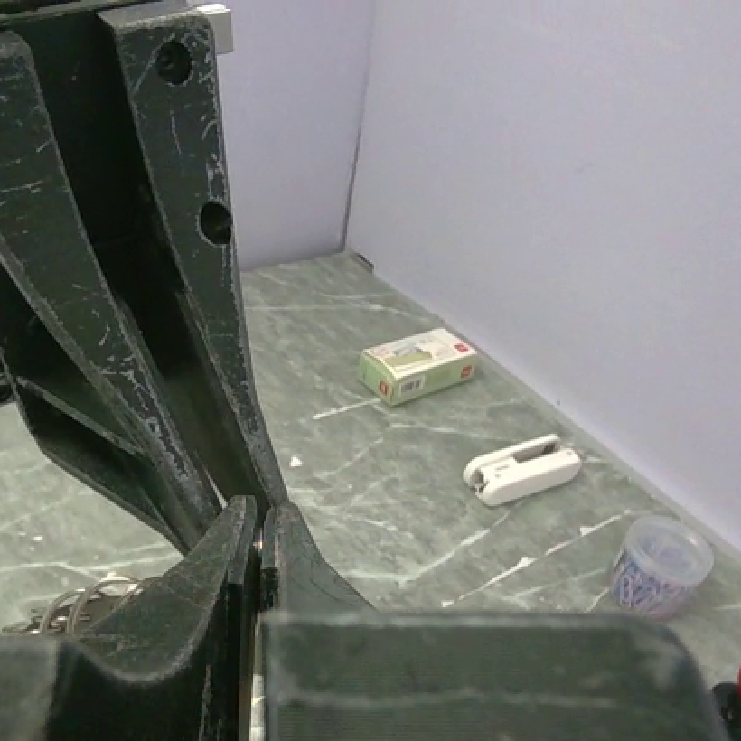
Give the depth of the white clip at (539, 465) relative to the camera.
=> The camera is 61.2 cm from the white clip at (539, 465).
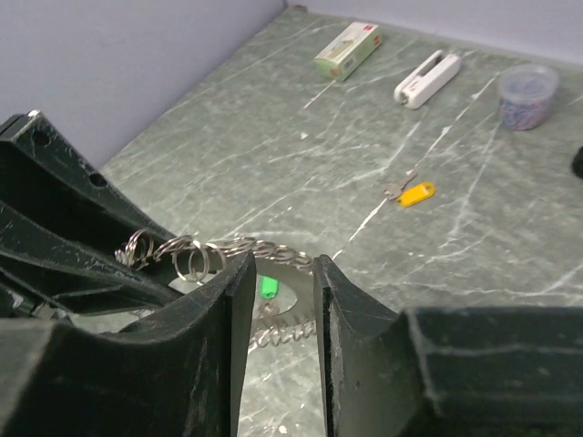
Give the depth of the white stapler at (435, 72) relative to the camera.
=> The camera is 50.8 cm from the white stapler at (435, 72).
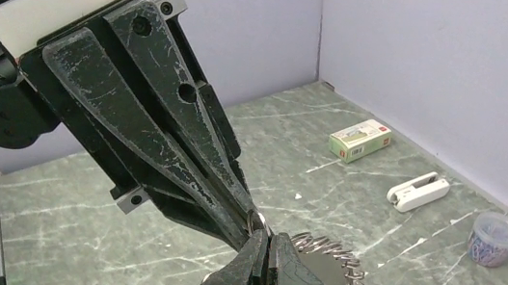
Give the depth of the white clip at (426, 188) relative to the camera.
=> The camera is 61.7 cm from the white clip at (426, 188).
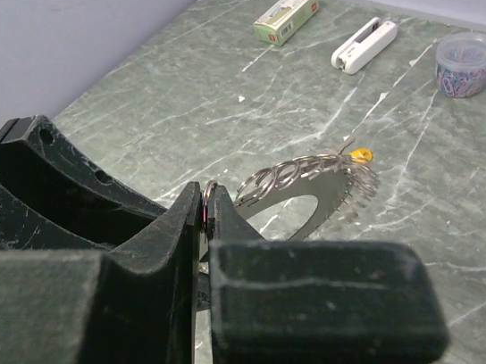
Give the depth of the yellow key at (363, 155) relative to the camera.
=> The camera is 43.0 cm from the yellow key at (363, 155).
